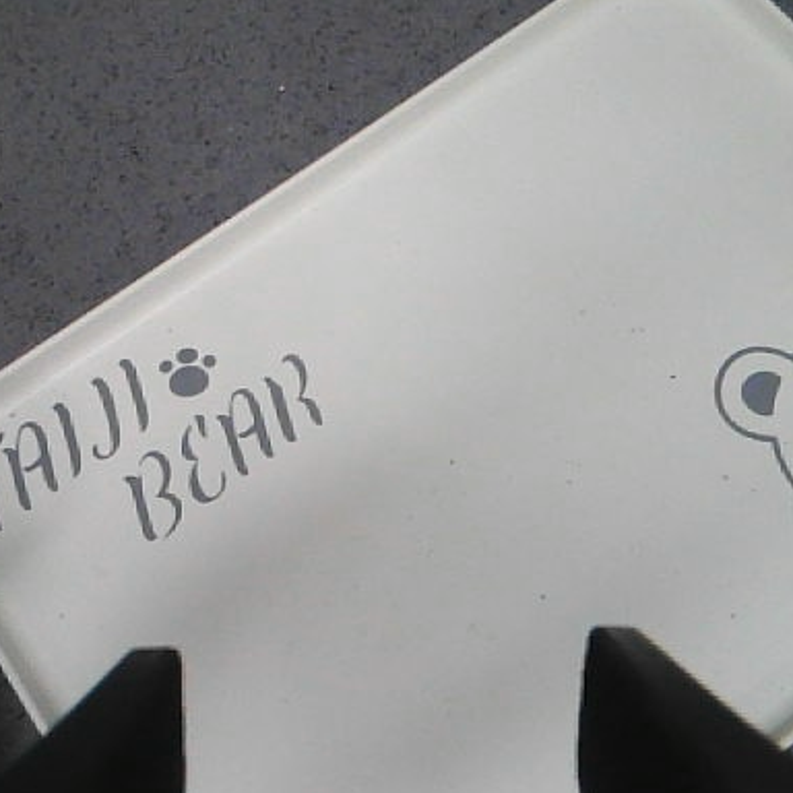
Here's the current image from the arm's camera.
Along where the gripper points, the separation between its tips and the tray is 26.5 centimetres.
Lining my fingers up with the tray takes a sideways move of 9.8 centimetres to the right.
